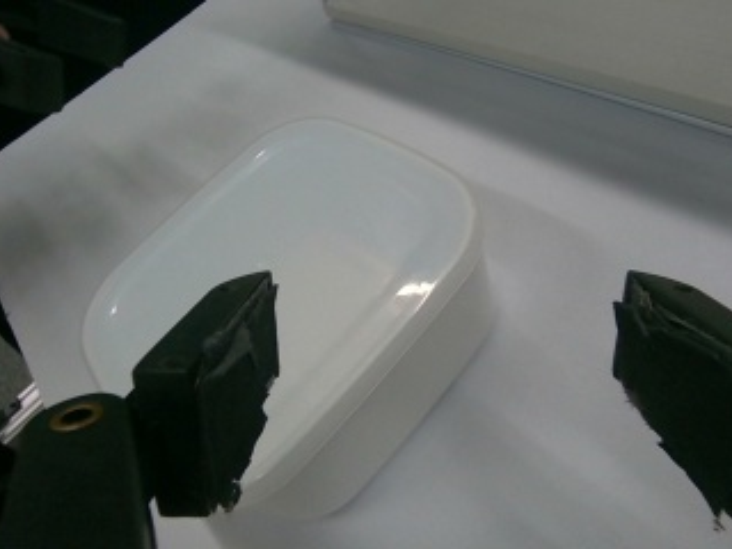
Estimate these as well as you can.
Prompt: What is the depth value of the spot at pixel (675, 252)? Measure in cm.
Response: 18.5

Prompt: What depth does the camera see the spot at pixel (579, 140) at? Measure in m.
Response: 0.229

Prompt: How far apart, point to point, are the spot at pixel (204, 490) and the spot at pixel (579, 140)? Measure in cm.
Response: 22.2

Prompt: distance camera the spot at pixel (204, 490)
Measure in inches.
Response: 2.8

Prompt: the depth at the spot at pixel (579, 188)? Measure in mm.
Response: 216

